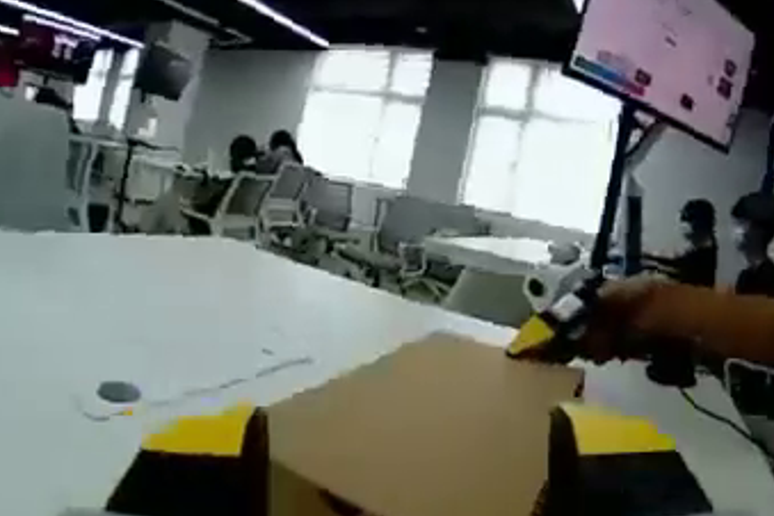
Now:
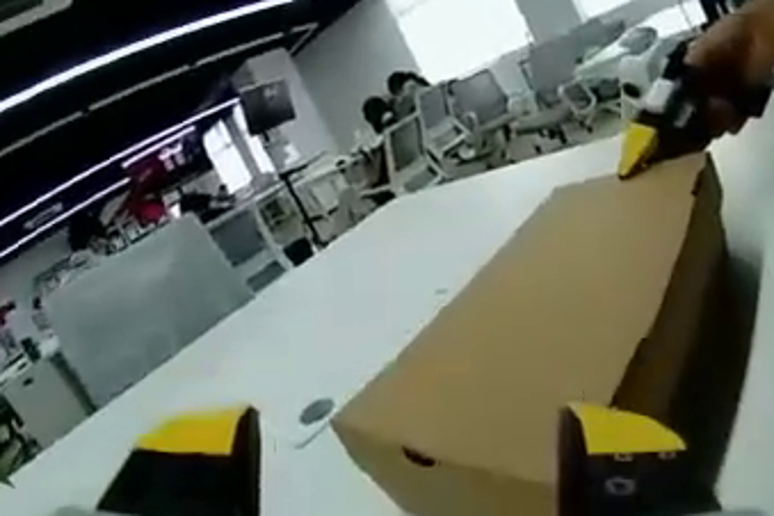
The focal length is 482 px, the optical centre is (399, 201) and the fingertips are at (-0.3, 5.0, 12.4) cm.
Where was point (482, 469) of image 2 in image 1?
out of view
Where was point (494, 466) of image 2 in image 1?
out of view
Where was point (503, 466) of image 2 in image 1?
out of view
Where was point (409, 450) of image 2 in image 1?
[332, 495]
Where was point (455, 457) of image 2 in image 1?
out of view
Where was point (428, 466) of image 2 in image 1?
out of view
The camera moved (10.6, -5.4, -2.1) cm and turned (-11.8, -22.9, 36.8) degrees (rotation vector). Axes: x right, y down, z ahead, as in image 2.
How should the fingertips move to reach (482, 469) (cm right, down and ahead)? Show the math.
In image 1: out of view, so can't triangulate
Estimated depth ≈ 16.6 cm
Right of the camera ≈ 3.2 cm
Down from the camera ≈ 10.5 cm
From the fingertips = (right, down, depth) - fingertips = (3.2, 10.5, 16.6) - (-0.3, 5.0, 12.4) = (3.5, 5.5, 4.2) cm
Between the fingers? no
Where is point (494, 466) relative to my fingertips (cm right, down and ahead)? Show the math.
In image 1: out of view, so can't triangulate
Estimated depth ≈ 16.3 cm
Right of the camera ≈ 3.6 cm
Down from the camera ≈ 10.2 cm
From the fingertips = (right, down, depth) - fingertips = (3.6, 10.2, 16.3) - (-0.3, 5.0, 12.4) = (3.9, 5.2, 3.9) cm
Between the fingers? no
